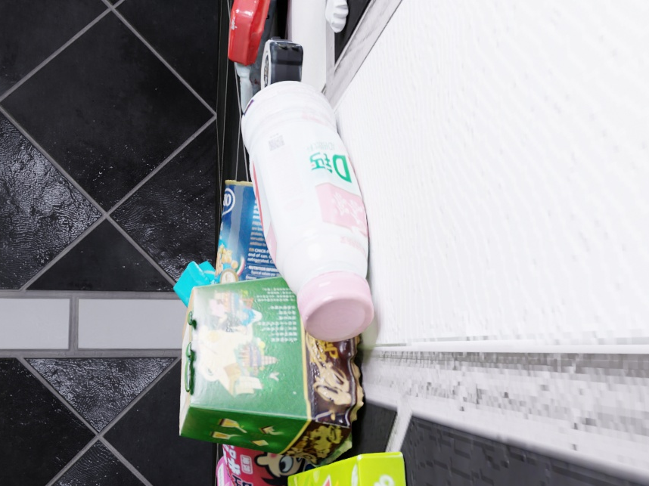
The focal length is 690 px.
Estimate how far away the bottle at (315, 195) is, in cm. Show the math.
Endpoints: (285, 80), (343, 341)
Physical span ≈ 16.9 cm
Apparent span = √((343 − 285)² + (341 − 80)²) = 267 px
Depth = focal length × physical span ÷ apparent span = 690 × 16.9 ÷ 267 = 43.7 cm
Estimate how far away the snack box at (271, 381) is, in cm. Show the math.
Endpoints: (271, 277), (271, 453)
Physical span ≈ 11.8 cm
Apparent span = 453 − 277 = 176 px
Depth = focal length × physical span ÷ apparent span = 690 × 11.8 ÷ 176 = 46.3 cm
